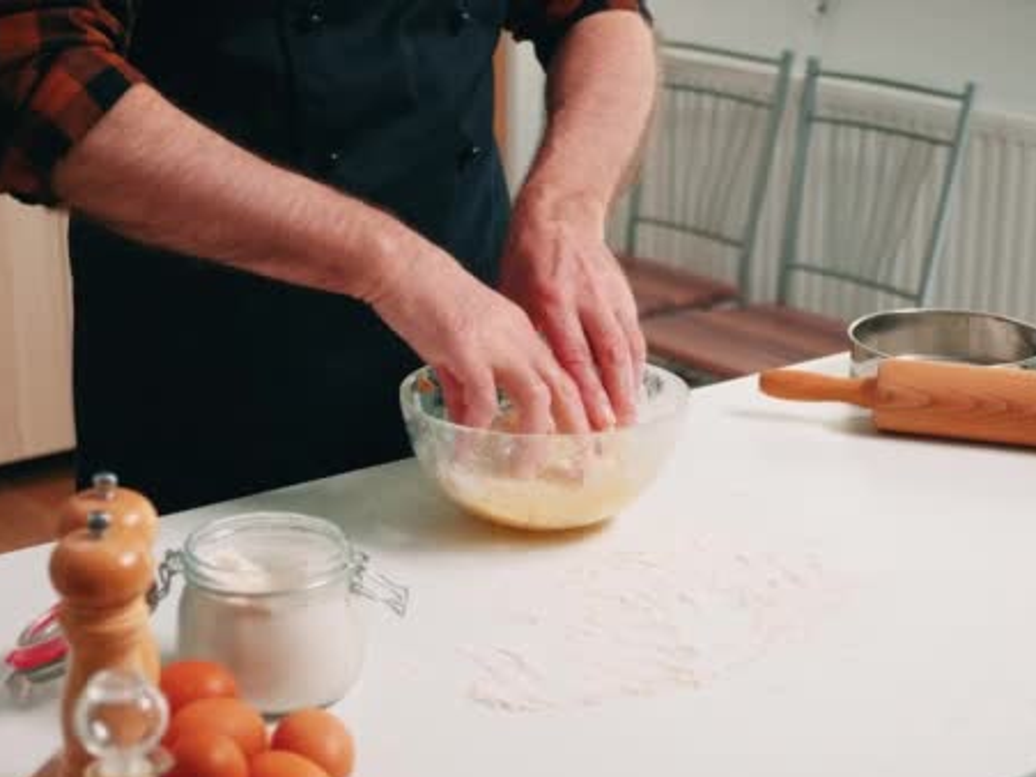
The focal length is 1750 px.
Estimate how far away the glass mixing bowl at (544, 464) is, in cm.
123.7
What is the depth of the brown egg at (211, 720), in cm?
84.7
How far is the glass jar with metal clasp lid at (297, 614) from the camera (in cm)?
98.8
